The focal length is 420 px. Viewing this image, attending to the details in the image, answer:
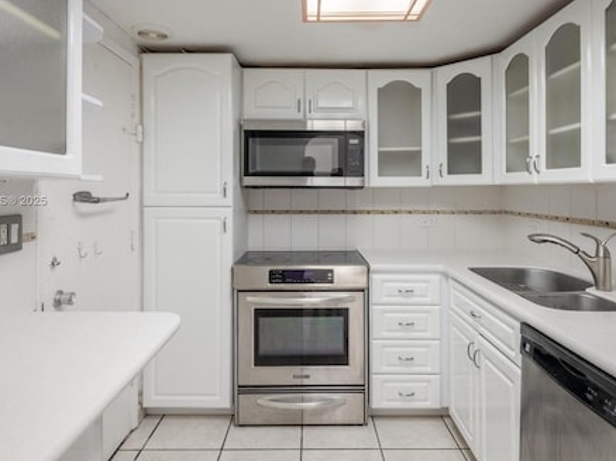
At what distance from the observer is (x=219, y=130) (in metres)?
2.38

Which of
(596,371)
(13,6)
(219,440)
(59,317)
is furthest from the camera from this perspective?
(219,440)

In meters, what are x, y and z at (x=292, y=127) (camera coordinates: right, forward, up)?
(-0.09, 2.47, 0.63)

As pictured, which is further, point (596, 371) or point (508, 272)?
point (508, 272)

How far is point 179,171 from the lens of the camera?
2391mm

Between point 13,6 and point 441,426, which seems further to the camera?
point 441,426

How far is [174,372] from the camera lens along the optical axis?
2.45 m

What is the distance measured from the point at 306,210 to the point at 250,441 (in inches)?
56.9

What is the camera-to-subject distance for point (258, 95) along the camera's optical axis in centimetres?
261

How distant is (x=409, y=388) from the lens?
2.44 metres

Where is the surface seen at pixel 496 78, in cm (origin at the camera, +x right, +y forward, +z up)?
(110, 235, 89)

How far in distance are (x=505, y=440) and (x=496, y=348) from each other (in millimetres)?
335

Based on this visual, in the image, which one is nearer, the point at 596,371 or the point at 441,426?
the point at 596,371

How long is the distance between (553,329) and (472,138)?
4.88ft

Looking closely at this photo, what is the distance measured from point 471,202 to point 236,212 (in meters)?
1.67

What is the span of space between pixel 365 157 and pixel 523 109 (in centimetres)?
91

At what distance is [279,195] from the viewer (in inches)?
116

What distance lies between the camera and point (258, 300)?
239 centimetres

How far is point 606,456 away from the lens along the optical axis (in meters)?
1.07

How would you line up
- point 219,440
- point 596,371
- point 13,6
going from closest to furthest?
1. point 13,6
2. point 596,371
3. point 219,440

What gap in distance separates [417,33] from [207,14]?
3.45 ft

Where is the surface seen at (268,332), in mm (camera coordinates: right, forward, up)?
(-221, 2416, -567)

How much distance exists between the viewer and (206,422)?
249cm
